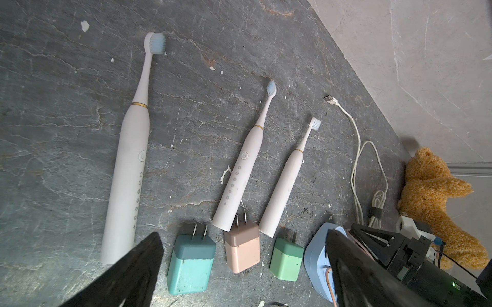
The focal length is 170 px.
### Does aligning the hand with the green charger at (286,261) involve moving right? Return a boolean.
True

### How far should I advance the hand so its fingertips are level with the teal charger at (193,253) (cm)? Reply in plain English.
Along where the gripper points, the separation between its tips and the teal charger at (193,253) is 5.3 cm.

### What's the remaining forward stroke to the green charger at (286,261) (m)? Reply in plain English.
The fingertips would come level with the green charger at (286,261) after a forward move of 0.088 m.

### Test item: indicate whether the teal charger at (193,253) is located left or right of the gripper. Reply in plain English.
To center on the teal charger at (193,253), the arm must translate left.

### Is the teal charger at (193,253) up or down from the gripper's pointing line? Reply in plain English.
For pointing at the teal charger at (193,253), the required vertical shift in the gripper's own frame is down.

